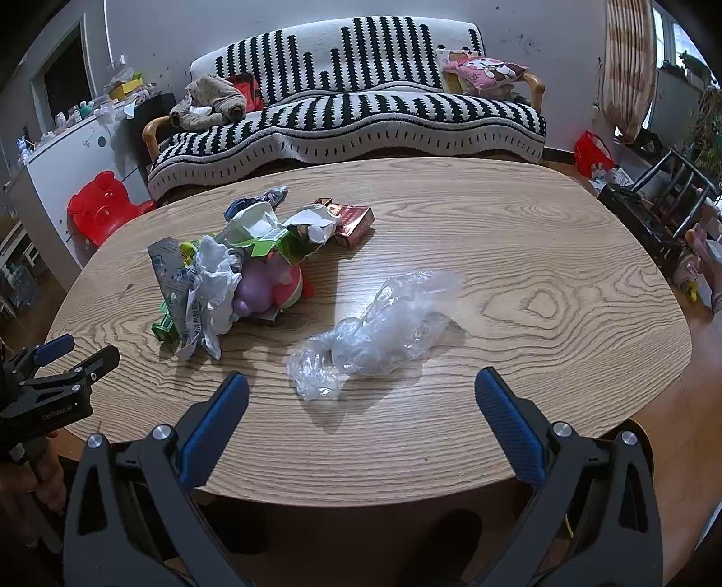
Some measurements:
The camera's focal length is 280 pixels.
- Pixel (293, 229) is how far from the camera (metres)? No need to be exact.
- 0.23 m
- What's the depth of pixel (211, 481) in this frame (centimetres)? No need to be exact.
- 16 cm
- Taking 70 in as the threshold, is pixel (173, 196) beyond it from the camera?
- Nope
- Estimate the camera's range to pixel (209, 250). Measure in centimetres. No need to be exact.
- 21 cm
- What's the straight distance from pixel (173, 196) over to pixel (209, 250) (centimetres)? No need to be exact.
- 101 cm
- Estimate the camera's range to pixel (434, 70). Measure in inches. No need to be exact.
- 40 in
